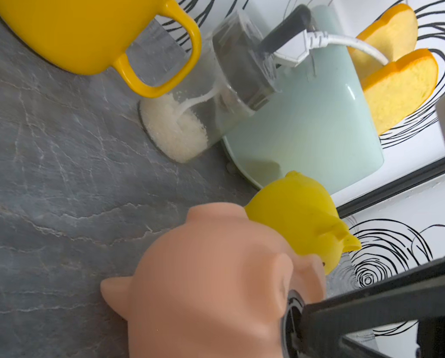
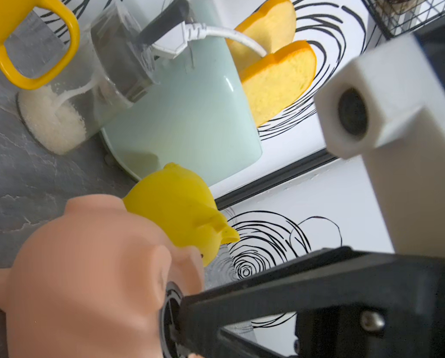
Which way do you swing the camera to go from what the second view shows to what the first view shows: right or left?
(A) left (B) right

A

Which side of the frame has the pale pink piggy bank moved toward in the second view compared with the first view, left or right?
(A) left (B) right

A

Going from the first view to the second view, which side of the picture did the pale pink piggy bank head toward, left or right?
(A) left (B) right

A

